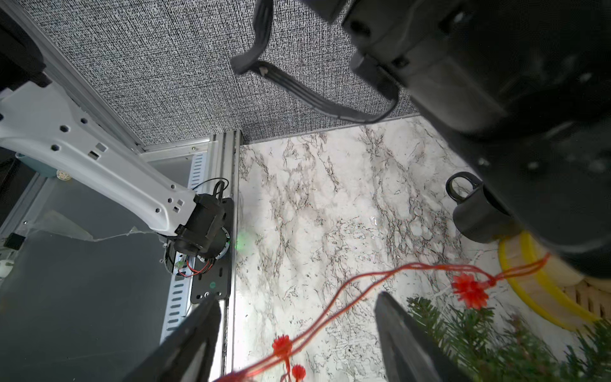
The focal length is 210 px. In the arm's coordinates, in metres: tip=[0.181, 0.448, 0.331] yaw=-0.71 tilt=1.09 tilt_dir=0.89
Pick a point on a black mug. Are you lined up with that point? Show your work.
Black mug: pixel (482, 220)
Where the gripper would land, going straight down: (310, 340)
Offset right in the image ≈ 0.297 m
Offset up in the image ≈ 0.156 m
Image right, in the arm's axes = (cos(yaw), sin(yaw)) = (cos(-0.71), sin(-0.71)) = (0.758, -0.652)
Image up, in the arm's axes = (-sin(yaw), cos(yaw)) = (0.652, 0.758)
Move = offset right × image right + offset up × image up = 0.297 × (0.758, -0.652) + 0.156 × (0.652, 0.758) = (0.327, -0.075) m
New position = tip + move = (0.181, 0.448) + (0.327, -0.075) = (0.508, 0.373) m
Distance to move = √(0.327² + (-0.075)²) = 0.335 m
Lined up (within 0.02 m)? 0.335 ≥ 0.02, so no
